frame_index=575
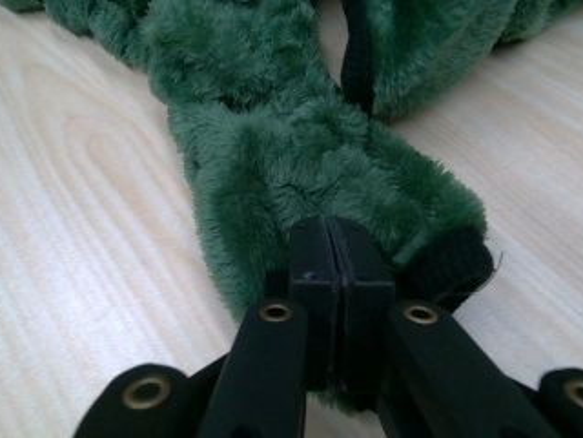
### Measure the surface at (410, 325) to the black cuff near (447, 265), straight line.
21 mm.

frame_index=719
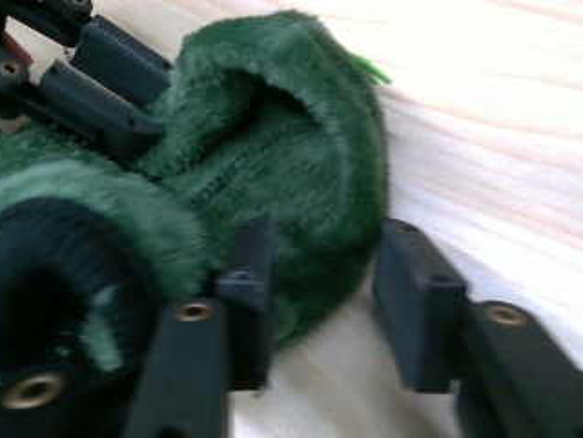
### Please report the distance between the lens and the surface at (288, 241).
103 mm.

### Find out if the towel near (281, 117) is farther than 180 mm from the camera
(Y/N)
N.

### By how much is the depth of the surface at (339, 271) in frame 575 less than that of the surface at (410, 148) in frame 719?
63 mm.

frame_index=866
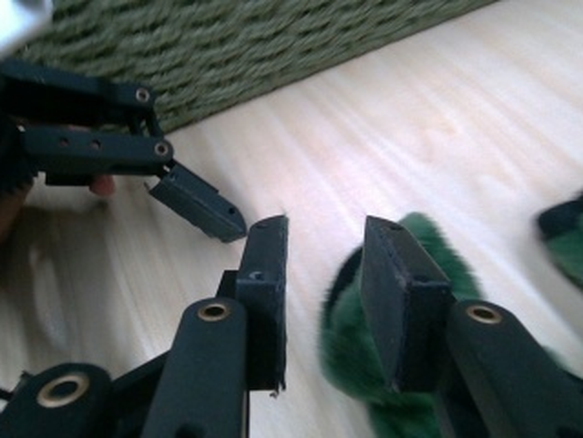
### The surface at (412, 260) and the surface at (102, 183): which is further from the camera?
The surface at (102, 183).

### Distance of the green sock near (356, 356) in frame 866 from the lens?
143 mm.

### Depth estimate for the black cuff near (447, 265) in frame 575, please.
80 mm.

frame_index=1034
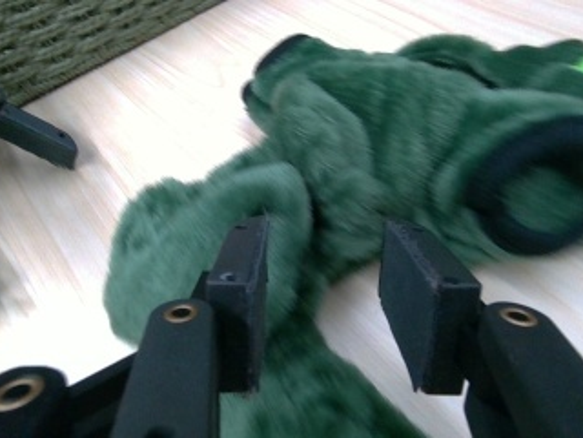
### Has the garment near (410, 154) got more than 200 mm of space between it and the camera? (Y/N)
N.

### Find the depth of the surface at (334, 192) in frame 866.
191 mm.

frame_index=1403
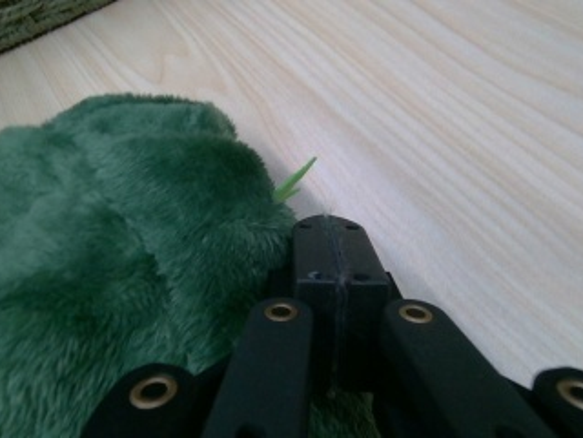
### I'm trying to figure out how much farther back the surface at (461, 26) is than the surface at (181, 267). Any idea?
114 mm.

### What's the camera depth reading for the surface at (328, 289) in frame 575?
72 mm.

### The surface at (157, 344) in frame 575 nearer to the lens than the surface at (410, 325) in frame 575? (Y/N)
N.

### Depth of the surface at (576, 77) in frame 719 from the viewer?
137 mm.

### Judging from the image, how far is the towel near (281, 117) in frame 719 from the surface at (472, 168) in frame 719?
65 mm.

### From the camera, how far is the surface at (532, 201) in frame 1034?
152 mm.

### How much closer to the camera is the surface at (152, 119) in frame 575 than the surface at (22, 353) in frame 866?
24 mm.

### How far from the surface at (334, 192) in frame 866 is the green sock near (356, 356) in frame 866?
79 mm.

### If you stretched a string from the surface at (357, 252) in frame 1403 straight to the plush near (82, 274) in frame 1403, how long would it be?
58 mm.

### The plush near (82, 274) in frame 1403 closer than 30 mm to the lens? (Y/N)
N.

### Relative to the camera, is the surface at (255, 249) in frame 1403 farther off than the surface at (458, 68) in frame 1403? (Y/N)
N.

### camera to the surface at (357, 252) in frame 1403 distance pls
87 mm.

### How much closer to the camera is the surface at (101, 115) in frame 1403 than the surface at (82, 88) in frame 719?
23 mm.

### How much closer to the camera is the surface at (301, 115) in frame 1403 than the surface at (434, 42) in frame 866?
59 mm.

